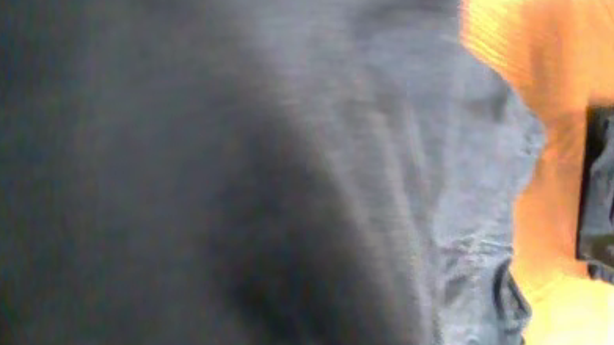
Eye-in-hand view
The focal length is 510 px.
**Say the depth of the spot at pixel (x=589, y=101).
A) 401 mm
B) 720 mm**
B

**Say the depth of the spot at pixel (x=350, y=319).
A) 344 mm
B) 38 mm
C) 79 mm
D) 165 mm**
D

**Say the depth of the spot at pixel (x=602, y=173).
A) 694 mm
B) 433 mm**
A

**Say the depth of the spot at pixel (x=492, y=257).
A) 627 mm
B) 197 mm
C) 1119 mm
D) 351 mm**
D

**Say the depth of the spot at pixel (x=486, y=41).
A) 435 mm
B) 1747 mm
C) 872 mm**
A

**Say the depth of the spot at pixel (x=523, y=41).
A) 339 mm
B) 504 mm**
B

